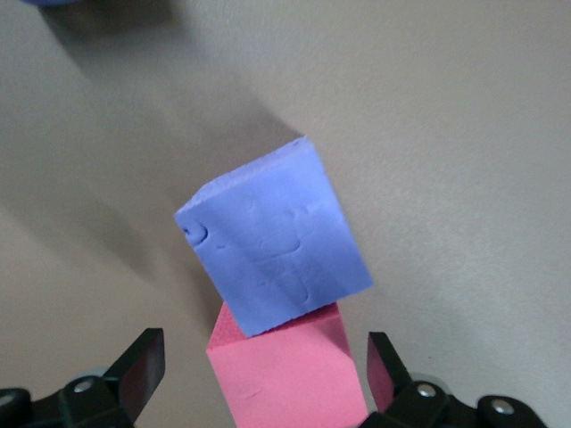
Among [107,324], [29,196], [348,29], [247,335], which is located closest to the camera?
[247,335]

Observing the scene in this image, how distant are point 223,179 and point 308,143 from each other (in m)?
0.044

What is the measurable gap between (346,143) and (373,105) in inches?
0.90

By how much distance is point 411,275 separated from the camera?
7.96 inches

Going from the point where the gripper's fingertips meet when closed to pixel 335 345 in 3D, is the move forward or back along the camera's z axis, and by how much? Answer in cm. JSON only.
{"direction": "back", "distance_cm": 1.9}

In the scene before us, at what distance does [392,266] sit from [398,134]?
0.075 m

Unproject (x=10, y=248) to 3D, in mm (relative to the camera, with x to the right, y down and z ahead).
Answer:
(-159, 17, 196)

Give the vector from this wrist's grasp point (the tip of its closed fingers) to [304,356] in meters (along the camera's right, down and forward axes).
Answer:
(0.017, -0.003, -0.018)

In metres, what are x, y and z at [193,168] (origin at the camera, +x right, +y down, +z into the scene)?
(-0.051, -0.027, 0.185)

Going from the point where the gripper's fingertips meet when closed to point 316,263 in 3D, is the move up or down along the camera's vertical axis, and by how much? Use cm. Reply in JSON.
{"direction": "up", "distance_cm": 4.4}

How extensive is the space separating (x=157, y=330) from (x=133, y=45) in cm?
13.6

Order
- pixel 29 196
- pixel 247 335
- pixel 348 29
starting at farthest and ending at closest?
pixel 29 196
pixel 348 29
pixel 247 335

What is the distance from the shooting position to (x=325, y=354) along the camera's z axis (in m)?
0.147

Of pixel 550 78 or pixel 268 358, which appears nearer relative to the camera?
pixel 268 358

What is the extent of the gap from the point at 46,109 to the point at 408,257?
0.689 ft

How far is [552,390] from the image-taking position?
0.224 metres

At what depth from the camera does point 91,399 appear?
0.320 ft

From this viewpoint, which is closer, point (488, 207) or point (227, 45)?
point (227, 45)

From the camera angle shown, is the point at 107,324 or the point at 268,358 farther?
the point at 107,324

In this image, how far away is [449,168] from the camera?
0.186 meters

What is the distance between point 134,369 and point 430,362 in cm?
17.8

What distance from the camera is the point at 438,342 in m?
0.214

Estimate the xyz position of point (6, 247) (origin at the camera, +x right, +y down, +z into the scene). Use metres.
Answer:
(-0.161, 0.017, 0.196)

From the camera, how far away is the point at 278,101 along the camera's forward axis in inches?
6.94

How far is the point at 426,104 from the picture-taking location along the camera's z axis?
17.7 centimetres

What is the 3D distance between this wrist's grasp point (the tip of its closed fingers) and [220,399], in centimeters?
8.9

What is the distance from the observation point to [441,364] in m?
0.218
